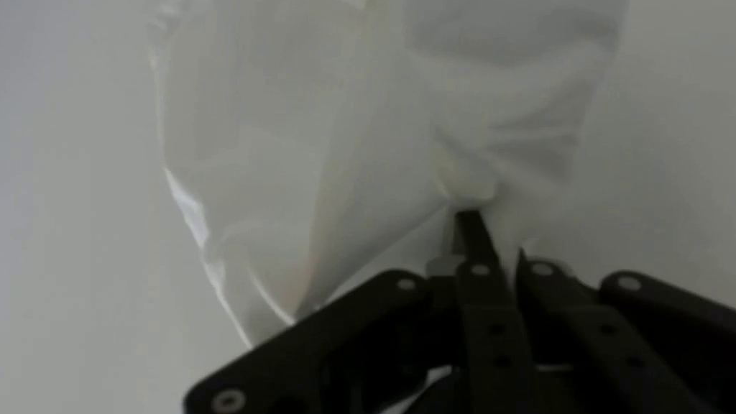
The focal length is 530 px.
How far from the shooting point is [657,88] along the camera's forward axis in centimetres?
15.1

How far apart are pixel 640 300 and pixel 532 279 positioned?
0.02 metres

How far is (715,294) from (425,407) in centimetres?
10.6

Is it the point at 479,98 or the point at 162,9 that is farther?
the point at 162,9

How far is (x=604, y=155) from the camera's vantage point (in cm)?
15.8

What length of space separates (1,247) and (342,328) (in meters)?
0.29

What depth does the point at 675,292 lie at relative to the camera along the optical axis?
11.6cm

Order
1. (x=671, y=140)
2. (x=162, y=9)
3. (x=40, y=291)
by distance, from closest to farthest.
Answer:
(x=671, y=140) → (x=162, y=9) → (x=40, y=291)

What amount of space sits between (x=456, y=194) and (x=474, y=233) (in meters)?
0.02

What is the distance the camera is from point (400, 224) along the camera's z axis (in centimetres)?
16.7

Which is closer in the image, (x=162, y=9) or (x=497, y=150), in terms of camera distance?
(x=497, y=150)

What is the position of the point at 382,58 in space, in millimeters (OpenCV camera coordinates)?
(5, -48, 170)

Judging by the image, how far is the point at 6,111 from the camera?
0.975ft

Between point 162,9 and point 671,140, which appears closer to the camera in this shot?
point 671,140

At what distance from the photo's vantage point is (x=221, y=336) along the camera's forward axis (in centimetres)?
23.6

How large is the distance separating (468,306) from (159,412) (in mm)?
207

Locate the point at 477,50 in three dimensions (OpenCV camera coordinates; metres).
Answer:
(0.034, -0.049, 0.162)

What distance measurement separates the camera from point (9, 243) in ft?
0.99

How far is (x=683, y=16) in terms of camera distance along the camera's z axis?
0.15 metres

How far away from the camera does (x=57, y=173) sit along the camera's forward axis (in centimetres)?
28.1

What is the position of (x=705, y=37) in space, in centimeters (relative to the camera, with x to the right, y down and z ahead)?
(9.5, -4.8, 14.5)

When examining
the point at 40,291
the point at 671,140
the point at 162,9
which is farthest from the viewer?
the point at 40,291

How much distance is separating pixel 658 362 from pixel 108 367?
0.26 meters
